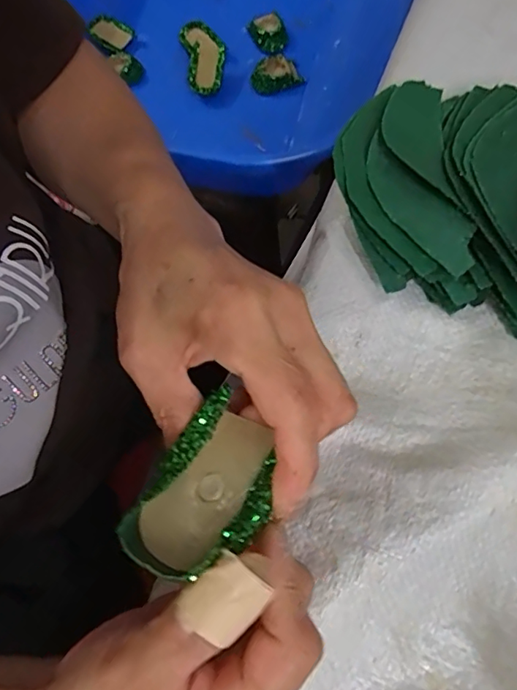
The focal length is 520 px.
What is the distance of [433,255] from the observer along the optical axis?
0.273 meters

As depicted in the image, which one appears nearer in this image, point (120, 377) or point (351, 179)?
point (351, 179)

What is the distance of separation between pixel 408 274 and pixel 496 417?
87mm

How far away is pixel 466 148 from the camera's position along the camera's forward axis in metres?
0.289

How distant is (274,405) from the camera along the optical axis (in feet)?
0.548

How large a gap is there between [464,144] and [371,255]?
0.083 meters

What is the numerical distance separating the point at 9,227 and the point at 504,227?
24.2cm

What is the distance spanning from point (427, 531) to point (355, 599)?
1.71 inches

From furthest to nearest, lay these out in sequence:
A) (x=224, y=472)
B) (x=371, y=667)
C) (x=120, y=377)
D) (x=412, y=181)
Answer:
(x=120, y=377) → (x=412, y=181) → (x=371, y=667) → (x=224, y=472)

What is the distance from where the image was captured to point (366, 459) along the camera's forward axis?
0.829 ft

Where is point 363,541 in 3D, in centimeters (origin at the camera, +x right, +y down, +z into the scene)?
(4.7, 8.8, 22.9)

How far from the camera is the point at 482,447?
24.6 centimetres

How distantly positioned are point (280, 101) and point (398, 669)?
2.038ft

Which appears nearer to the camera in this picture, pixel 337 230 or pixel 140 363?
pixel 140 363

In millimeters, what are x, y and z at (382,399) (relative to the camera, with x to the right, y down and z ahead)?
(66, 29, 273)

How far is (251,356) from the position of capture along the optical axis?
0.169 metres

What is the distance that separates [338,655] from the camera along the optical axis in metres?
0.226

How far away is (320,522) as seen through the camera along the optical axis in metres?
0.239

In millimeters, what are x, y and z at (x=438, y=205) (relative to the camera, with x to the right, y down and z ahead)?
(97, -75, 279)

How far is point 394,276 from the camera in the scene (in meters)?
0.282

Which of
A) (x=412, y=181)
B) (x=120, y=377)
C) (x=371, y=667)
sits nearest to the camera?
(x=371, y=667)

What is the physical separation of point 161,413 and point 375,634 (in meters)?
0.140

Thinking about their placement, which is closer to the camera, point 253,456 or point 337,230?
point 253,456
